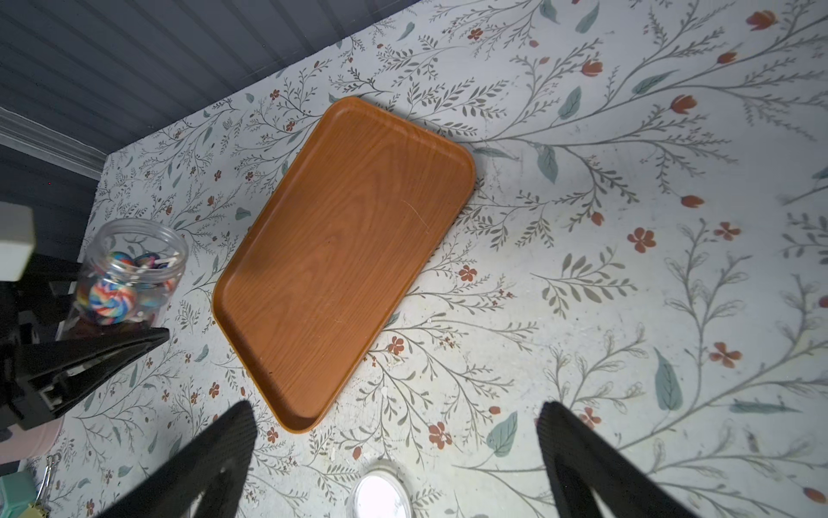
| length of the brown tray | 12 inches |
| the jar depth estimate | 8 inches |
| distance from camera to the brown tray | 12 inches |
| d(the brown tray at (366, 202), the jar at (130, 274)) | 8 inches |
